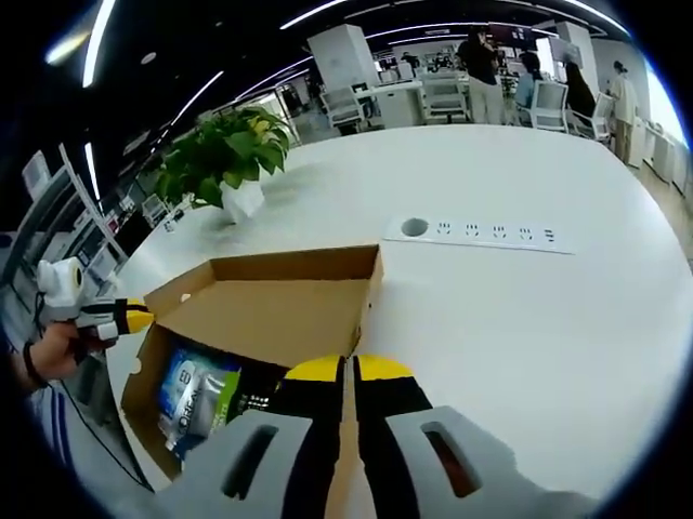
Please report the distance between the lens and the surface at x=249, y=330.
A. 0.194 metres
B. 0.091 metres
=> A.
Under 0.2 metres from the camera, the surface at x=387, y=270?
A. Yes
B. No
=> B.
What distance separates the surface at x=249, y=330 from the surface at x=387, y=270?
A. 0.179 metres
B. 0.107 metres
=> A.
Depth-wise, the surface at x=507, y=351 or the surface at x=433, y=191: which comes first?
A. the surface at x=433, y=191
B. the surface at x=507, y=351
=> B.
